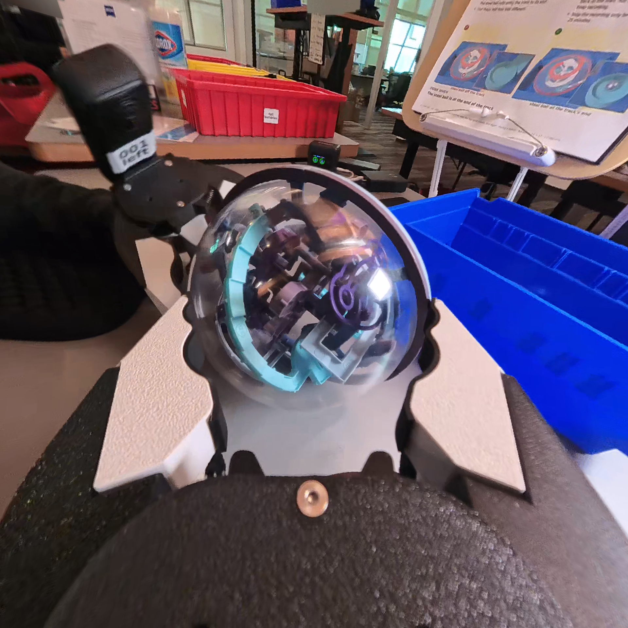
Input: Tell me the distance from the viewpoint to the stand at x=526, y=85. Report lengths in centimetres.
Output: 35.0 cm
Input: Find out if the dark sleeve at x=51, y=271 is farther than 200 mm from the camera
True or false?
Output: true
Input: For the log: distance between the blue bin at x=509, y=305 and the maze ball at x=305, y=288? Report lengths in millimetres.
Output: 192 mm
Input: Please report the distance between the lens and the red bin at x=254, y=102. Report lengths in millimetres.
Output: 647 mm
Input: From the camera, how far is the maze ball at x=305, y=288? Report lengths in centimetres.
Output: 13.2 cm
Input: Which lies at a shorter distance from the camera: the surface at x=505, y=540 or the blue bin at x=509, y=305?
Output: the surface at x=505, y=540
